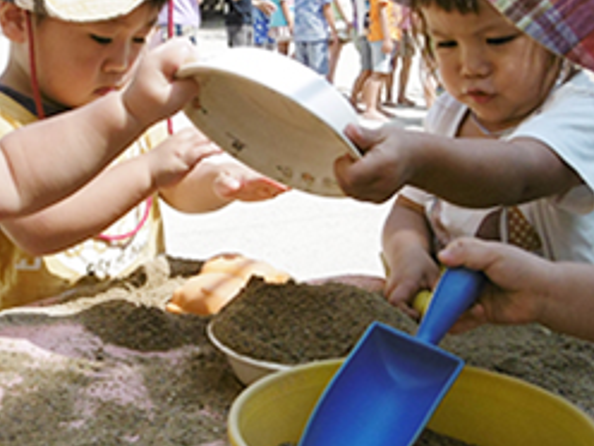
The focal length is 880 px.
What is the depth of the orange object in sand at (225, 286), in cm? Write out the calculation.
Endpoints: (166, 310), (268, 263)
Physical span ≈ 17.6 cm
Span in the image = √((268 - 166)² + (310 - 263)²) = 112 px
Distance from the camera = focal length × physical span / span in the image = 880 × 17.6 / 112 = 138.3 cm
